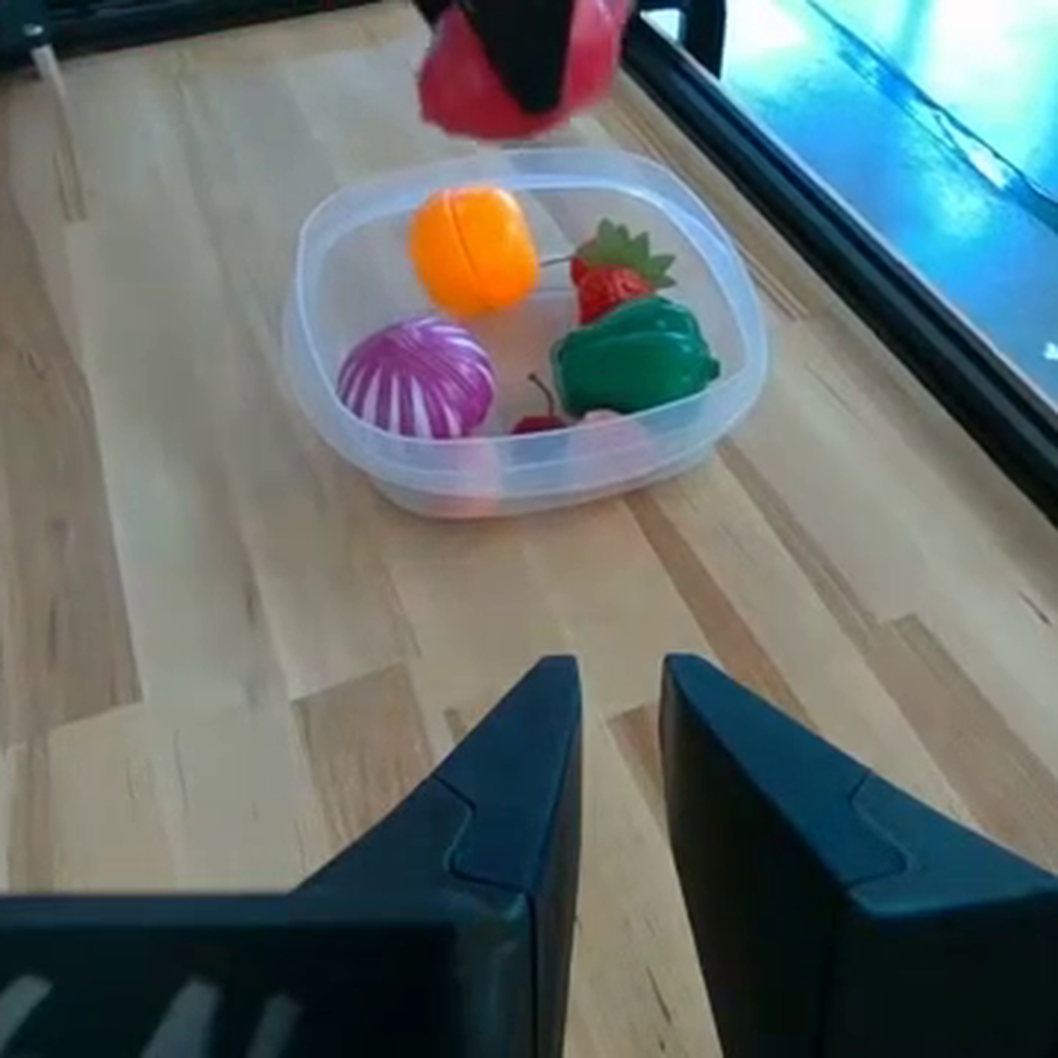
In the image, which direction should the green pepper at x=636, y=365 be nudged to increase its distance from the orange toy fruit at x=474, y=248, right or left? right
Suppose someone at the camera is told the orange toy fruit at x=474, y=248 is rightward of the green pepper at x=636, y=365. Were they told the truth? no
